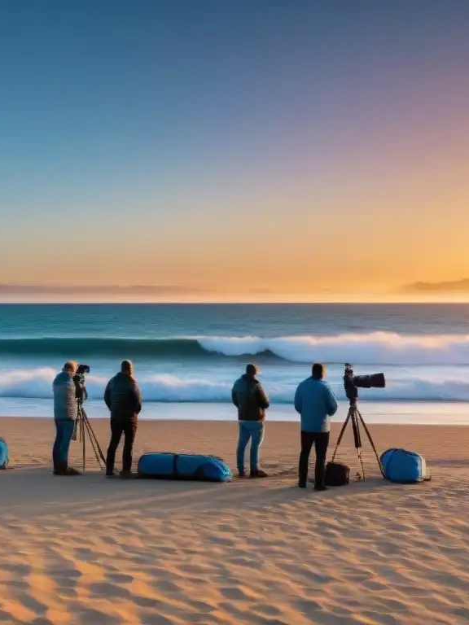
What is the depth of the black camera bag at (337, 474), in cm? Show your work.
Endpoints: (325, 474), (349, 474)
True span ≈ 29.0 cm
Span in the image = 349 − 325 = 24 px
Focal length ≈ 620 px
Depth = focal length × true span / span in the image = 620 × 29.0 / 24 = 749.2 cm
